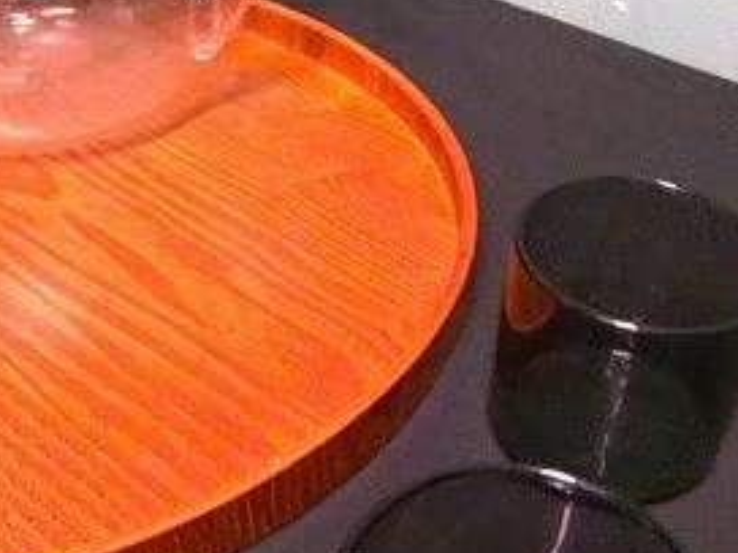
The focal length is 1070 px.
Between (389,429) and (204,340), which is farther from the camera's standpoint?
(204,340)

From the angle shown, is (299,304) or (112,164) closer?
(299,304)

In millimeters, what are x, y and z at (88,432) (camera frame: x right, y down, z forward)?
(-70, 40, 273)

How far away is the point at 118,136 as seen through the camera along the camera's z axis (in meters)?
0.39

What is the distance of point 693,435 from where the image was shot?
250mm

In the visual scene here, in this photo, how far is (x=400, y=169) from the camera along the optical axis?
1.263 feet

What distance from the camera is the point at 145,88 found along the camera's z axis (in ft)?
1.24

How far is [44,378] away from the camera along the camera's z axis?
0.952 ft

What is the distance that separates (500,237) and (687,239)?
0.285 ft

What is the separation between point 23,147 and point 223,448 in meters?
0.15

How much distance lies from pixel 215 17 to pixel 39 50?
63 mm

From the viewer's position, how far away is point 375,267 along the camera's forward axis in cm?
33.6

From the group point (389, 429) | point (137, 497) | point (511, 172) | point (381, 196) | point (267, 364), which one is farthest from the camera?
point (511, 172)

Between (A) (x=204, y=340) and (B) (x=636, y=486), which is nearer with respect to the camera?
(B) (x=636, y=486)

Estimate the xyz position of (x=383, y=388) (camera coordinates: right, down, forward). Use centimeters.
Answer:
(0.4, 2.9, 26.9)

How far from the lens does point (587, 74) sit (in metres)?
0.46

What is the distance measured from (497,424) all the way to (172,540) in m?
0.09

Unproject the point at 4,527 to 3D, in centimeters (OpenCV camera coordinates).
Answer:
(-8.3, 5.8, 24.7)

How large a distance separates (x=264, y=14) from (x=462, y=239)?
17.6 cm

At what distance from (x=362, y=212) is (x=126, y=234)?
76mm

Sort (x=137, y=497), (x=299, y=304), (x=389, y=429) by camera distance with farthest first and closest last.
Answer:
(x=299, y=304)
(x=389, y=429)
(x=137, y=497)

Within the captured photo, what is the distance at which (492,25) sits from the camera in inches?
19.65

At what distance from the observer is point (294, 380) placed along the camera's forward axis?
291mm
